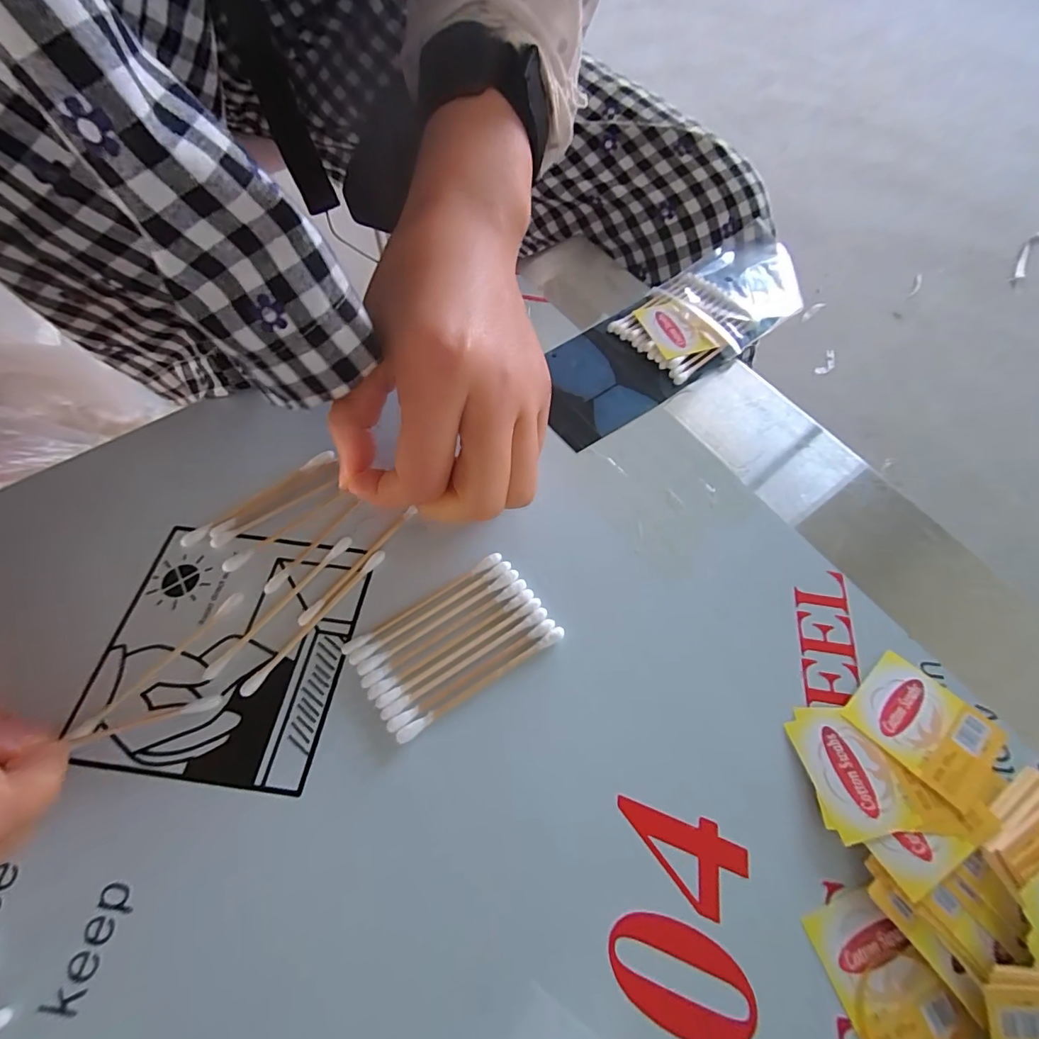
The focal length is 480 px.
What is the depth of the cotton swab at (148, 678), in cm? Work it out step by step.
Edge pixels: (67, 747), (242, 596)
Real size ≈ 8.7 cm
Size in pixels = √((242 − 67)² + (747 − 596)²) = 231 px
Distance from the camera = focal length × real size / size in pixels = 480 × 8.7 / 231 = 18.1 cm
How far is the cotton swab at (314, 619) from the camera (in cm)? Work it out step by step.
Edge pixels: (378, 551), (239, 694)
Real size ≈ 7.9 cm
Size in pixels = √((378 − 239)² + (694 − 551)²) = 199 px
Distance from the camera = focal length × real size / size in pixels = 480 × 7.9 / 199 = 19.1 cm
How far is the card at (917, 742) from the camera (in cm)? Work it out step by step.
Edge pixels: (866, 676), (1001, 789)
Real size ≈ 6.5 cm
Size in pixels = √((1001 − 866)² + (789 − 676)²) = 176 px
Distance from the camera = focal length × real size / size in pixels = 480 × 6.5 / 176 = 17.7 cm
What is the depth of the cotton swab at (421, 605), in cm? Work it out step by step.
Edge pixels: (345, 655), (502, 560)
Real size ≈ 7.4 cm
Size in pixels = √((502 − 345)² + (655 − 560)²) = 184 px
Distance from the camera = focal length × real size / size in pixels = 480 × 7.4 / 184 = 19.3 cm
